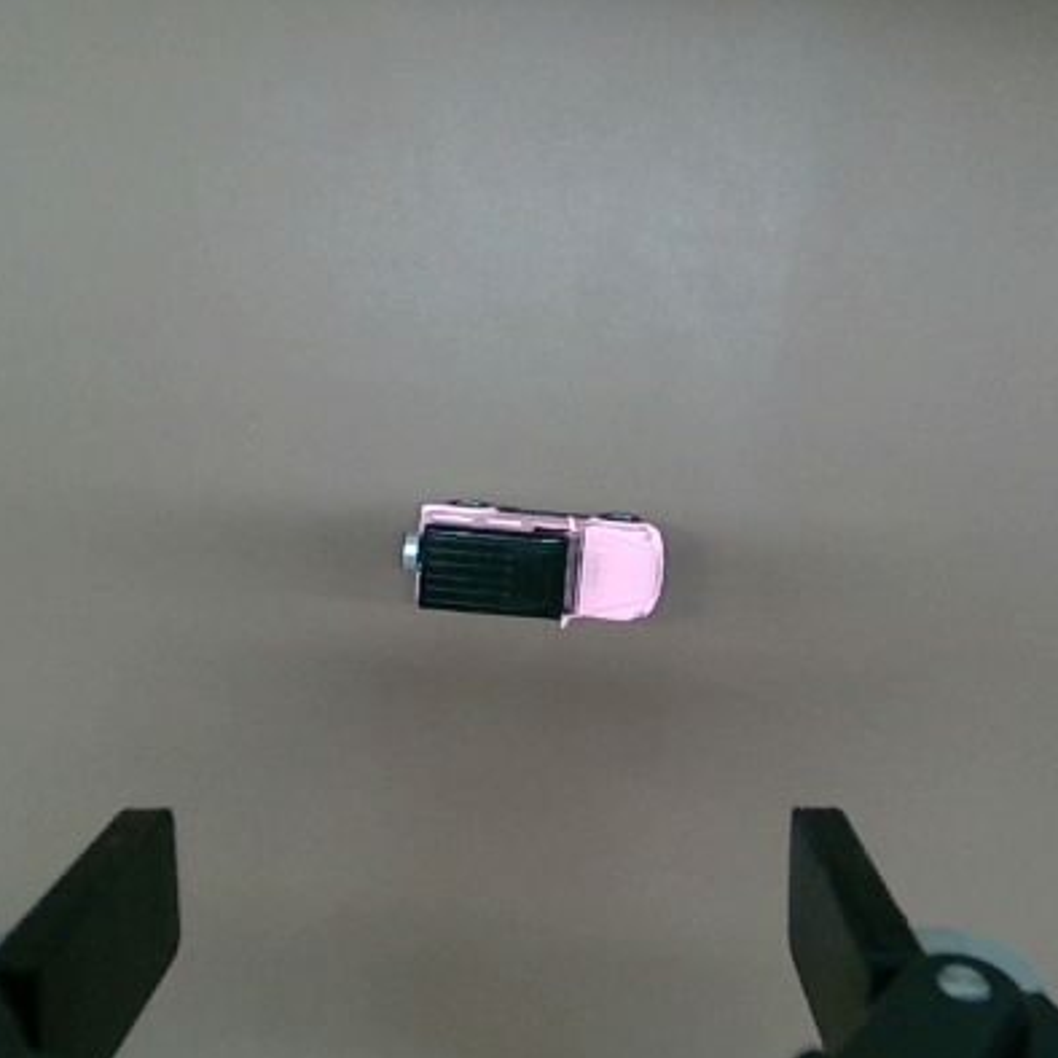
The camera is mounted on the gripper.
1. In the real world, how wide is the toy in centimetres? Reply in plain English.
Around 5.2 centimetres, I'd say.
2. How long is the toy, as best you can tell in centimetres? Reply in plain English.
It measures roughly 13.1 centimetres.
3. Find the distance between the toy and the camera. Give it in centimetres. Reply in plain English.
Its depth is about 50.3 centimetres.
